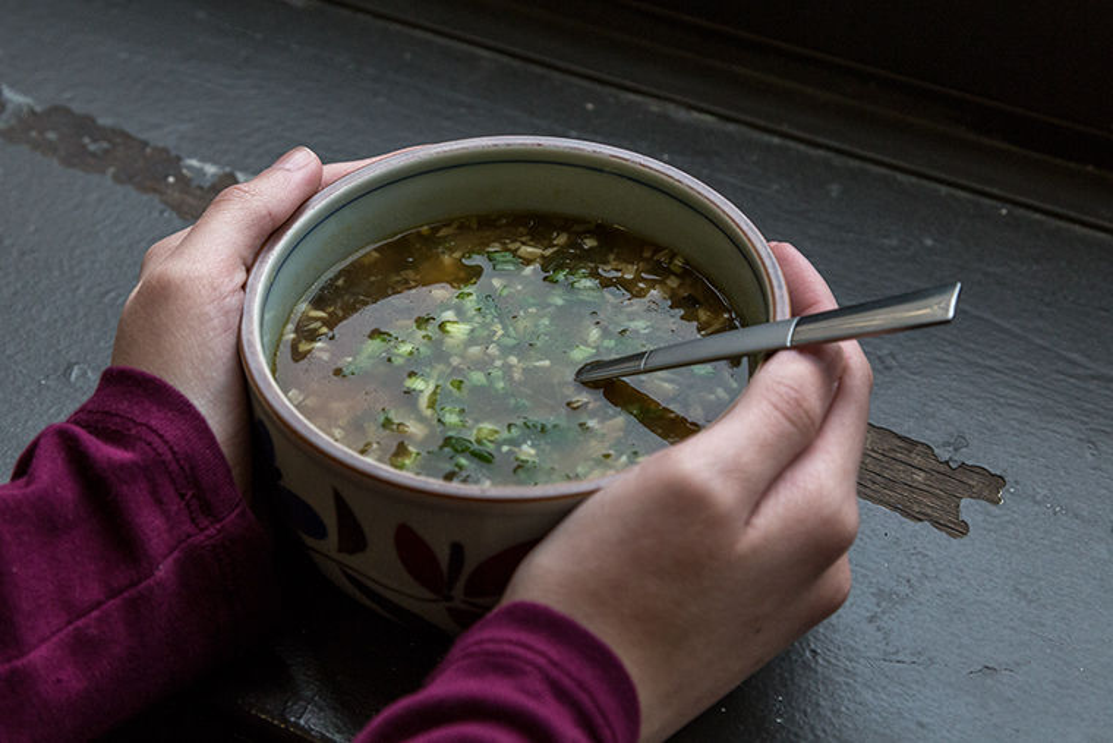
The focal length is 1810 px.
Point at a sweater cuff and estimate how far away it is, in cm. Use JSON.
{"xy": [195, 490], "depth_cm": 47.0}
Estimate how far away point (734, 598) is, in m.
0.438
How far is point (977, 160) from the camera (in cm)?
66.5
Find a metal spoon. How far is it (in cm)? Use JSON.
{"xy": [790, 333], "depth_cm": 45.2}
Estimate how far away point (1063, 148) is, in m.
0.662
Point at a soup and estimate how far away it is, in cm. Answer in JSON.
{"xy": [503, 350], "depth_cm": 49.7}
